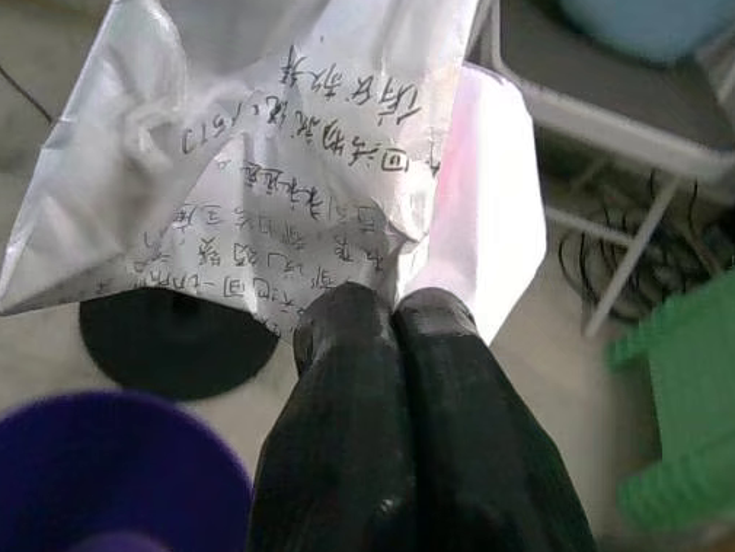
[request] At what distance from the camera does point [470, 123] appear?
[reply] around 106 millimetres
[request] At what distance from the camera does point [470, 251] appear?
[reply] around 112 millimetres
[request] At what distance from the camera does point [660, 37] appear?
[reply] around 858 millimetres
[request] At what distance from the camera does point [664, 519] appear?
[reply] around 821 millimetres
[request] At what distance from the camera does point [315, 318] appear?
[reply] around 80 millimetres
